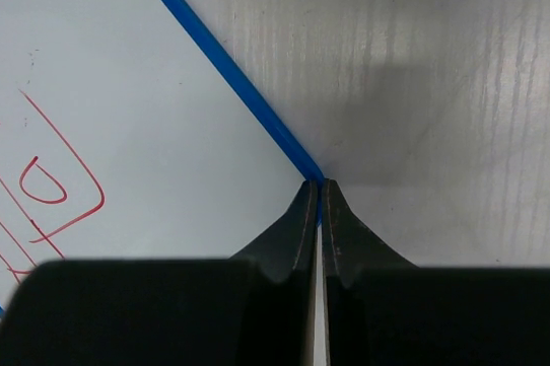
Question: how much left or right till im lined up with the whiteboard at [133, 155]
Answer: 8.2 centimetres to the left

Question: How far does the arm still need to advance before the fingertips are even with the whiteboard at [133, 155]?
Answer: ~2.5 centimetres

